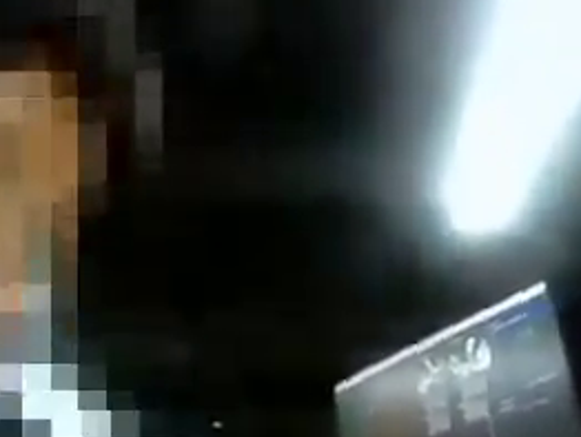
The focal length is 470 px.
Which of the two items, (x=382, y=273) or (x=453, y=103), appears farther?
(x=382, y=273)

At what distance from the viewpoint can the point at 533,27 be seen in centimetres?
140.0

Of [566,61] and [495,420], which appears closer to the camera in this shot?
[495,420]

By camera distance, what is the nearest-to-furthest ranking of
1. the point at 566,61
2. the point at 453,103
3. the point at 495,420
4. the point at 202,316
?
the point at 495,420
the point at 566,61
the point at 453,103
the point at 202,316

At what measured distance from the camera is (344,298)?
2.611 metres

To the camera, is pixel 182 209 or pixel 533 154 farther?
pixel 182 209

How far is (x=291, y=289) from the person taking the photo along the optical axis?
103.15 inches

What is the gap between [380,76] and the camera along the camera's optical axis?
5.824 ft

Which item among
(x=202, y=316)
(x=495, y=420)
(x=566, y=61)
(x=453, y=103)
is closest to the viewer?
(x=495, y=420)

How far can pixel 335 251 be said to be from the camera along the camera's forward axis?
2407 millimetres

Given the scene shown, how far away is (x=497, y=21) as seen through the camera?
153.2 centimetres

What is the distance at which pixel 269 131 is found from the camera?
2.015 m

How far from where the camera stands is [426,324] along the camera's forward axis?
104.81 inches

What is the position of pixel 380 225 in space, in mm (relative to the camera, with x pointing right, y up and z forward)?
(429, -33, 2252)

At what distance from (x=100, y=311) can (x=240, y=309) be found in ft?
3.235

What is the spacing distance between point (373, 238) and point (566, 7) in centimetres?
140.3

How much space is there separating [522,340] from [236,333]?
2.396m

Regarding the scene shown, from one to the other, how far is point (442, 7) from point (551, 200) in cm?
104.7

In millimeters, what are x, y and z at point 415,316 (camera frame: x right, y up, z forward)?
(730, -569, 2623)

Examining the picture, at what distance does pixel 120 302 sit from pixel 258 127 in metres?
1.514

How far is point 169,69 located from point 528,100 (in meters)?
1.395

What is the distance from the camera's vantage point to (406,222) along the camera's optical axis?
2.215 metres

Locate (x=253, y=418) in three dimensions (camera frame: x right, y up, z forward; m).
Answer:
(-0.351, -1.573, 3.598)
